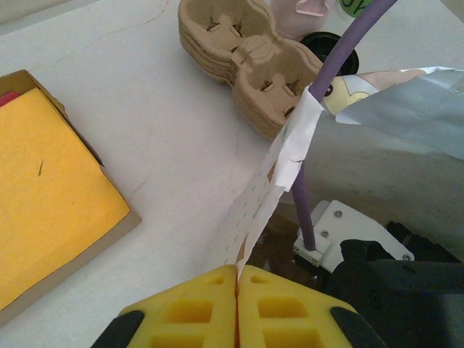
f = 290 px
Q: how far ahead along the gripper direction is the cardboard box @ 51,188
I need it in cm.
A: ~20.0 cm
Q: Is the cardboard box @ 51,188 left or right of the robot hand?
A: left
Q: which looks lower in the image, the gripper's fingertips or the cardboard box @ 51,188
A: the gripper's fingertips
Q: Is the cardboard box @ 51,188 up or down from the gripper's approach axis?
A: down
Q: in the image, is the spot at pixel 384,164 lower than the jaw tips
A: no
